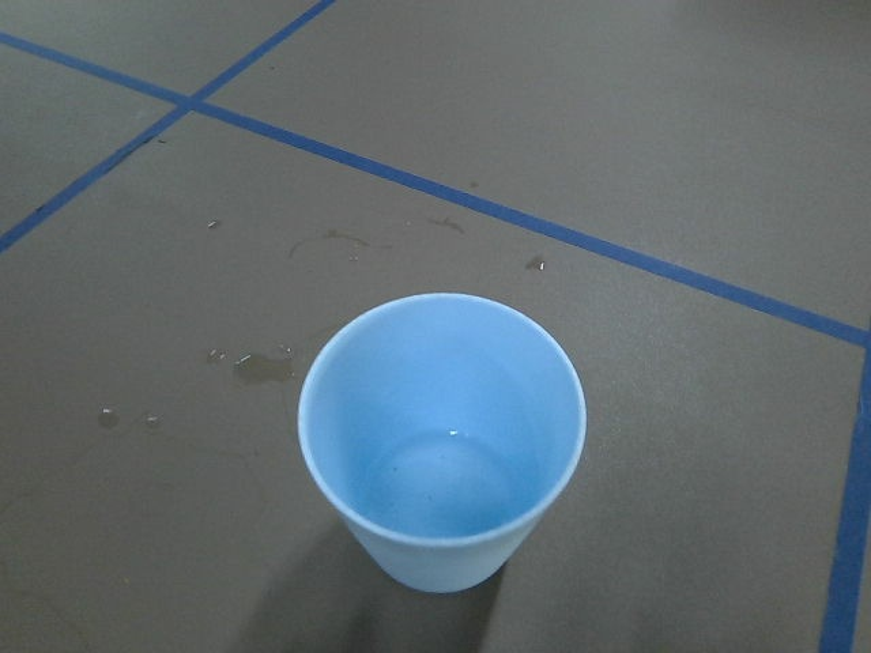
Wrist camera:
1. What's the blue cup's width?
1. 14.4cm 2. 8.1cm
2.
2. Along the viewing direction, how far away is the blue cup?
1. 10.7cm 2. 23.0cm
2.
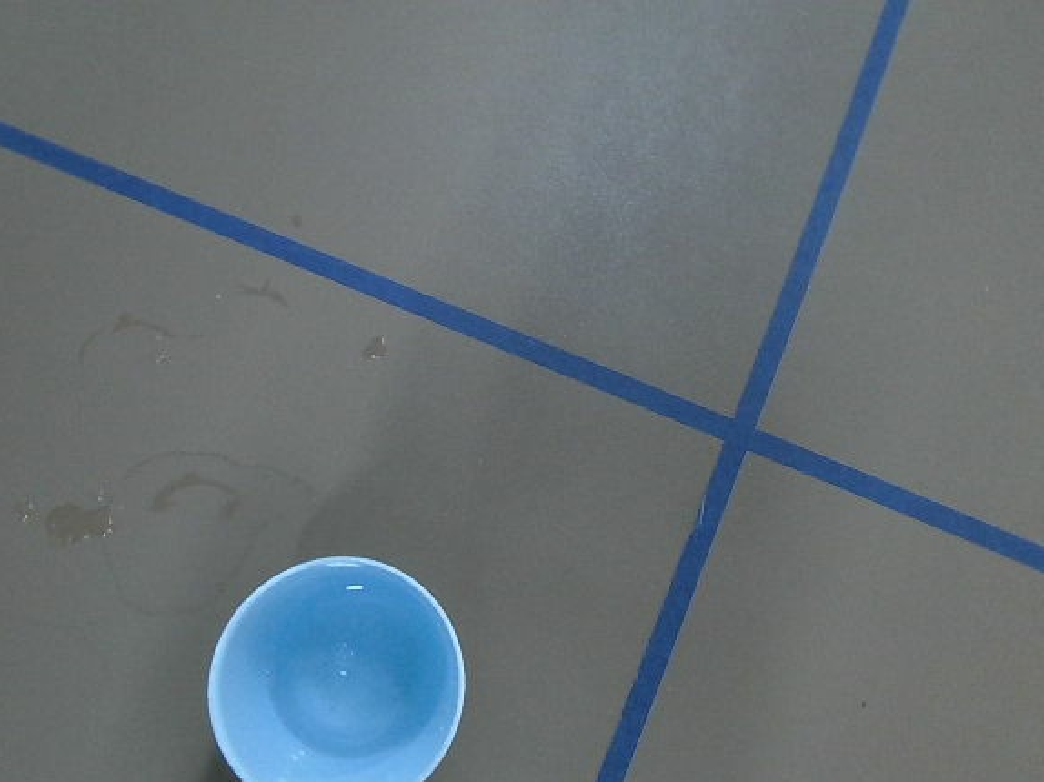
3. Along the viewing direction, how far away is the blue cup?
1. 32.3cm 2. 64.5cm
1.
